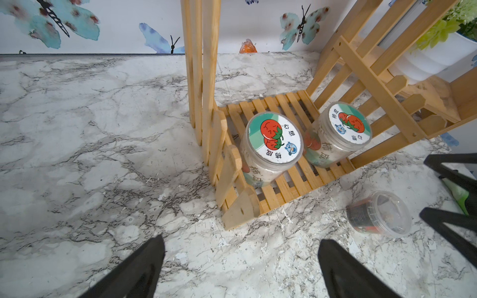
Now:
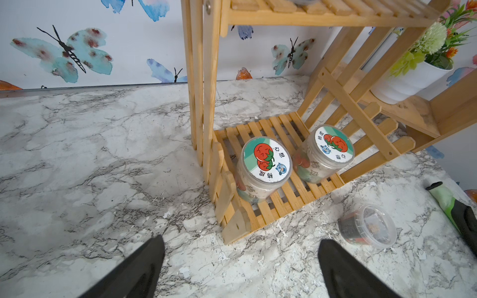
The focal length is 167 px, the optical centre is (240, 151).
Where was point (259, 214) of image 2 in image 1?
[263, 198]
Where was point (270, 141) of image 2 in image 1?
[279, 118]
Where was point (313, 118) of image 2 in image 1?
[324, 97]
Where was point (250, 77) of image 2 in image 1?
[254, 50]
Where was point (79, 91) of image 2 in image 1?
[63, 58]
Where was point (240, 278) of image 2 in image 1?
[241, 265]
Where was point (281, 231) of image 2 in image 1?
[286, 217]
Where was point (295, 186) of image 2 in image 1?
[302, 170]
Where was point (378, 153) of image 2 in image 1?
[399, 134]
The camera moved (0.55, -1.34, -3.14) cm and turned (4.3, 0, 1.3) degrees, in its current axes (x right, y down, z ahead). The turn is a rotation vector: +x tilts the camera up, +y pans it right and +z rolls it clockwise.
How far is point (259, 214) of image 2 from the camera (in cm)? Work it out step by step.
Same point in image 1: (263, 198)
Lens distortion: small
Corrected for the turn = (263, 198) rotated by (-4.3, 0, -1.3) degrees = (265, 211)
Shift in x = 265 − 259 = 6 px, too small to triangulate
Estimated depth ≈ 31.8 cm
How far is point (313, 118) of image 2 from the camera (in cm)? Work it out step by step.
Same point in image 1: (324, 97)
Lens distortion: small
Corrected for the turn = (324, 97) rotated by (-4.3, 0, -1.3) degrees = (321, 109)
Shift in y = 109 − 118 = -9 px, too small to triangulate
Estimated depth ≈ 41.0 cm
